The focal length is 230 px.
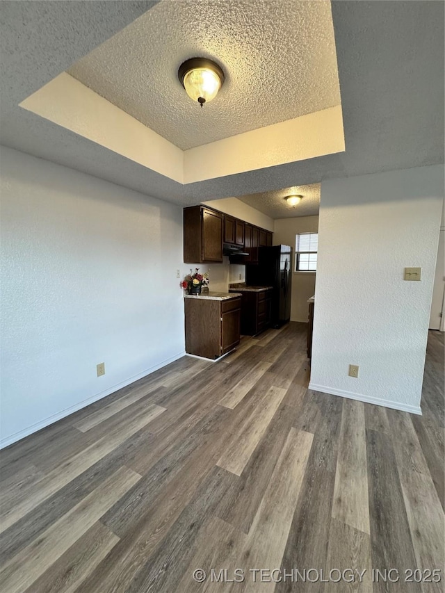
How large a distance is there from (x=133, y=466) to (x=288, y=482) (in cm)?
103

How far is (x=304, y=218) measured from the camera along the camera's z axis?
529cm

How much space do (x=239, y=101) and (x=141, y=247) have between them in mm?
1746

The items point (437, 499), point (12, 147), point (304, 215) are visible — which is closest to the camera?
point (437, 499)

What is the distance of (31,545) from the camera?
110 cm

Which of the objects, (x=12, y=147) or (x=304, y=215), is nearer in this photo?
(x=12, y=147)

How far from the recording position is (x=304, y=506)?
127 centimetres

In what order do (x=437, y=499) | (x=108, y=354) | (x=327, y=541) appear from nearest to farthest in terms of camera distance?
(x=327, y=541) < (x=437, y=499) < (x=108, y=354)

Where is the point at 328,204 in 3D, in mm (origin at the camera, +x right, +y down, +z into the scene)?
(1065, -928, 2260)

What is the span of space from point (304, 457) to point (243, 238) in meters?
3.50

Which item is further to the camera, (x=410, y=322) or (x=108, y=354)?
(x=108, y=354)

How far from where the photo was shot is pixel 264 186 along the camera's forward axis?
2.45 meters

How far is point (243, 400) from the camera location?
231 cm

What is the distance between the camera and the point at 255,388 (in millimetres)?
2521

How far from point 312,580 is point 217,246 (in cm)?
326

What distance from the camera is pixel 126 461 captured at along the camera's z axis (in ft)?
5.20

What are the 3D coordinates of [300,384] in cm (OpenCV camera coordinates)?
(91, 102, 261)

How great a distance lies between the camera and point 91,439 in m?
1.80

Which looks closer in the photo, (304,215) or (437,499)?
(437,499)

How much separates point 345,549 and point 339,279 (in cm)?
195

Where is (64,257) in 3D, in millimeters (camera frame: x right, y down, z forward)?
(-1406, -346, 2000)

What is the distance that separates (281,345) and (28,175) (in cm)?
375

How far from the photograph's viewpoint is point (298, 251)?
18.1ft
